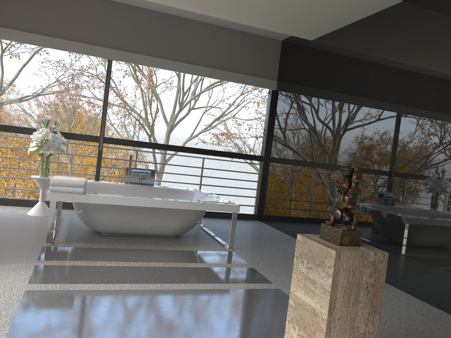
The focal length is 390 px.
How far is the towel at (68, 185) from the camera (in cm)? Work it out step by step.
Edge pixels: (49, 183), (86, 185)
Physical size: about 35.8 cm
Apparent size = sqrt((86 - 49)^2 + (185 - 183)^2) = 37 px
Depth = focal length * physical size / apparent size = 390 * 35.8 / 37 = 377.4 cm
